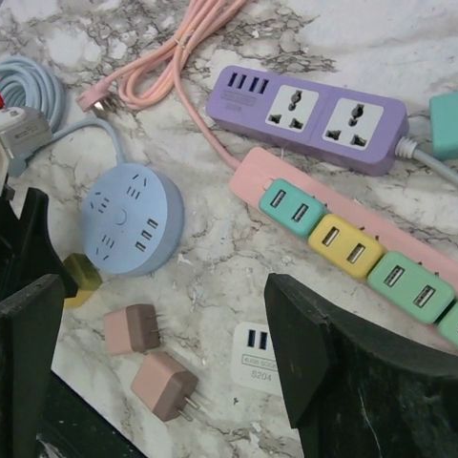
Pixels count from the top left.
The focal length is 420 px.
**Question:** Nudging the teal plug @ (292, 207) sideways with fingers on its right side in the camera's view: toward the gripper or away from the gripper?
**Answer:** toward the gripper

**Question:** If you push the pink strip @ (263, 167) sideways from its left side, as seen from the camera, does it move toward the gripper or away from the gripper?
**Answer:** away from the gripper

